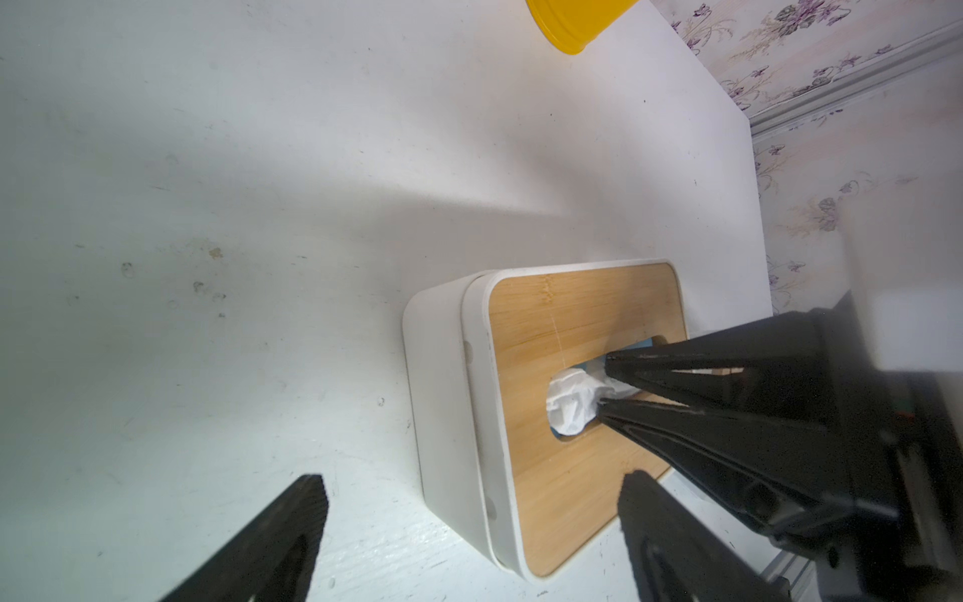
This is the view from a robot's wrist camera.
Q1. In this picture, how far from the camera is the tissue box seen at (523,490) in cm? Roughly is fine.
A1. 13 centimetres.

Q2. Identify whether the tissue box is left or right of the gripper in the image.
A2. Right.

Q3. image from the wrist: is it up or down to get on the tissue box
A3. Down.

